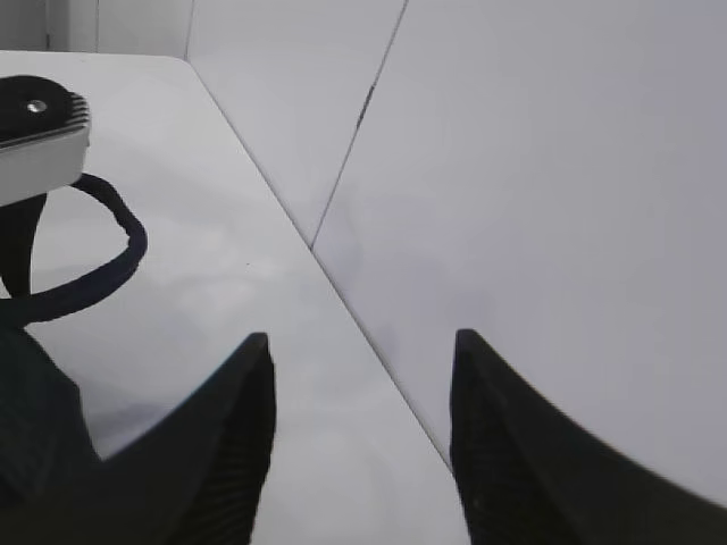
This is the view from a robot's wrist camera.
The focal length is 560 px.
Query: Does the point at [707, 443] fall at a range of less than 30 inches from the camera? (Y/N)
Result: Y
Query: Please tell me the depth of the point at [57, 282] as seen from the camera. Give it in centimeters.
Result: Approximately 49.5 centimeters
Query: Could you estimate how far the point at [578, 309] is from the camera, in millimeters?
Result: Approximately 372 millimeters
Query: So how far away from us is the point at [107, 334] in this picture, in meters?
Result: Approximately 0.475 meters
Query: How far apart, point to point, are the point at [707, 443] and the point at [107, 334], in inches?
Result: Approximately 17.5 inches
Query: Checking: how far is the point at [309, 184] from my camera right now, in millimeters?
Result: Approximately 604 millimeters
